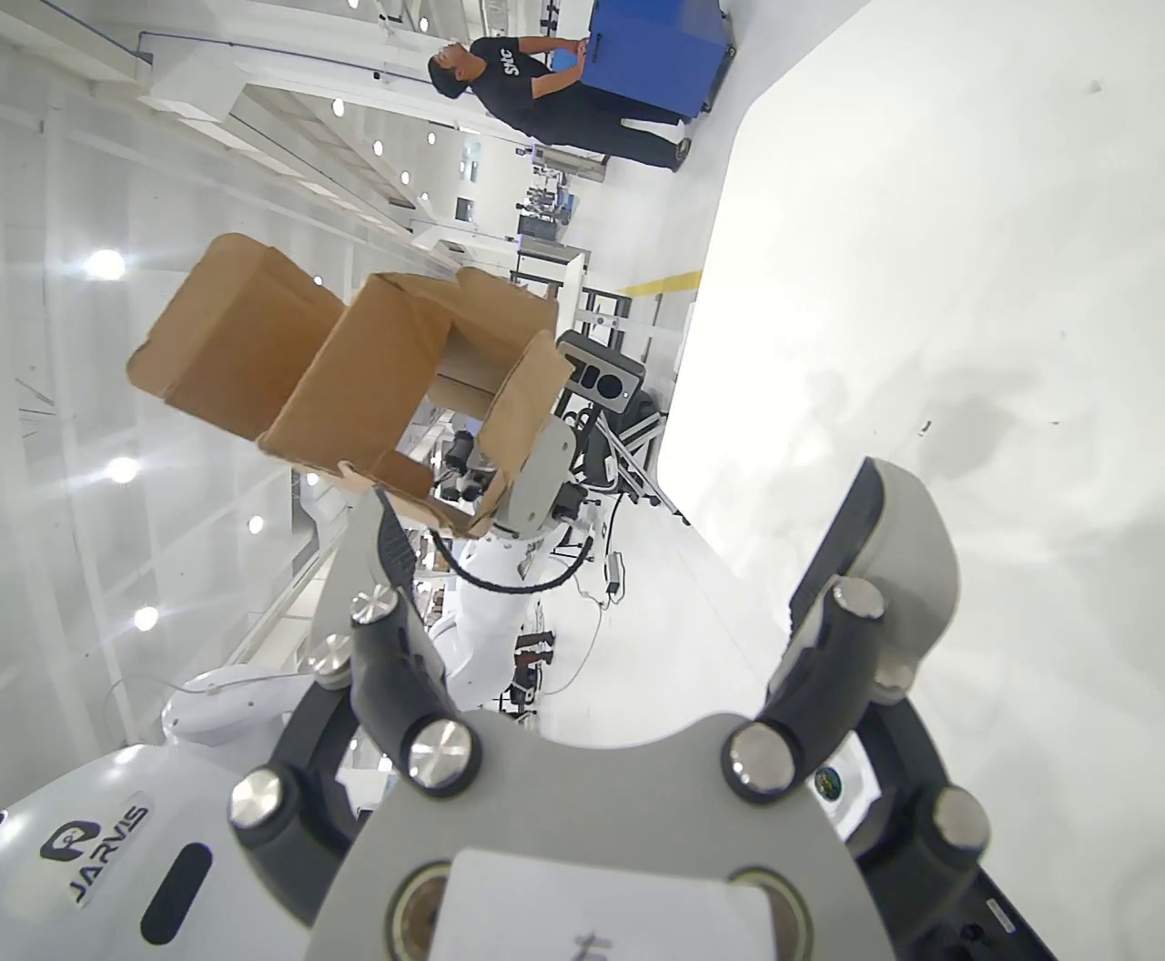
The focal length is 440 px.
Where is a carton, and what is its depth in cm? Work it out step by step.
Position in the image: (252, 348)
Opposite edges: (305, 465), (391, 274)
Size in the image = √((391 - 305)² + (465 - 274)²) = 209 px
Actual size ≈ 8.1 cm
Distance from the camera = focal length · actual size / size in the image = 440 · 8.1 / 209 = 17.1 cm
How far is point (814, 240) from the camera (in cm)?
45.7
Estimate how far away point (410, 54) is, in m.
3.630
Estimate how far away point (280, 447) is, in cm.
14.8
